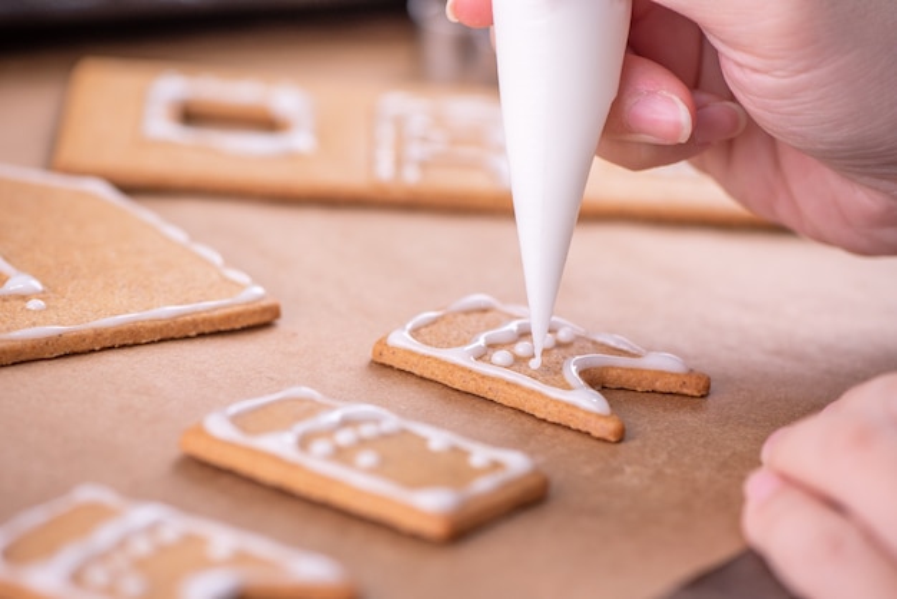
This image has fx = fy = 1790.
- How far does the gingerbread cookie at x=328, y=144 extend at its longest?
A) 24.5 cm
B) 14.2 cm
C) 8.2 cm
- B)
- the depth at the gingerbread cookie at x=328, y=144?
A) 36.6 cm
B) 79.2 cm
- A)
- How far from the camera would you say the cookie window outline at x=235, y=96 is?
A) 65.8 cm
B) 38.3 cm
C) 22.3 cm
D) 13.0 cm
- B)
- how long the cookie window outline at x=235, y=96 in real life
A) 2.0 cm
B) 3.6 cm
- B)
